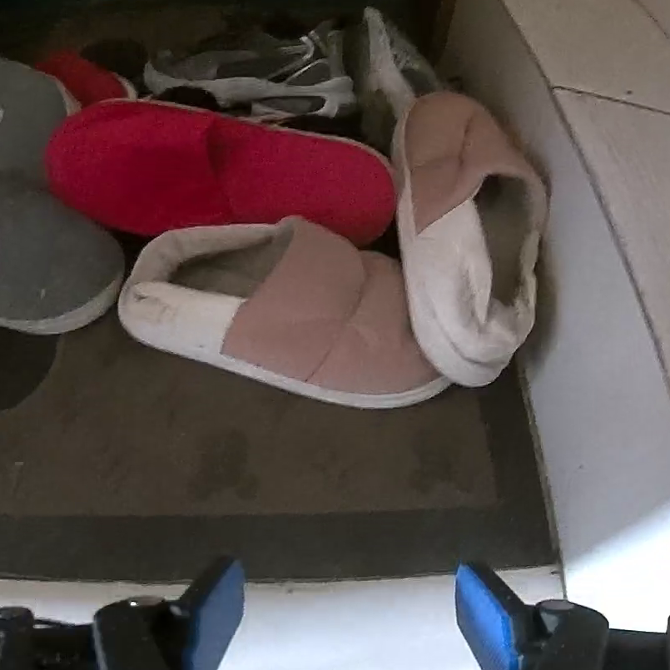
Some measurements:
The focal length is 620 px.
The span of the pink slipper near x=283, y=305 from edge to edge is twelve centimetres.
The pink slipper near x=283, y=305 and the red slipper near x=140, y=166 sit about fifteen centimetres from each other.
